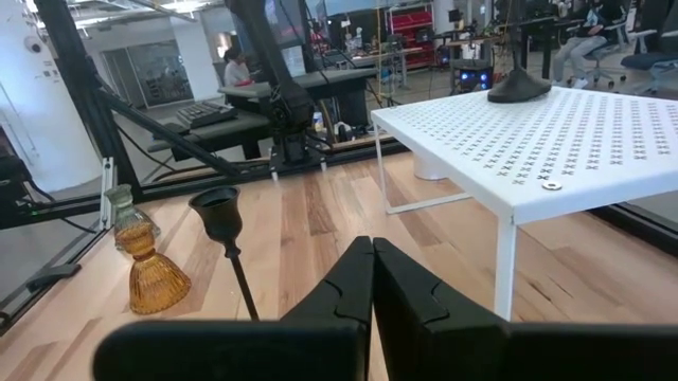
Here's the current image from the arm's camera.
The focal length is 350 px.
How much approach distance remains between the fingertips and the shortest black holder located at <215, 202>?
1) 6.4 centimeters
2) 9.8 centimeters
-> 2)
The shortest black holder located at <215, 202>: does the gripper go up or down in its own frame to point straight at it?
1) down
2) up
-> 1)
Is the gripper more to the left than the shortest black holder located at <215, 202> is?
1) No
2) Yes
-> 1)
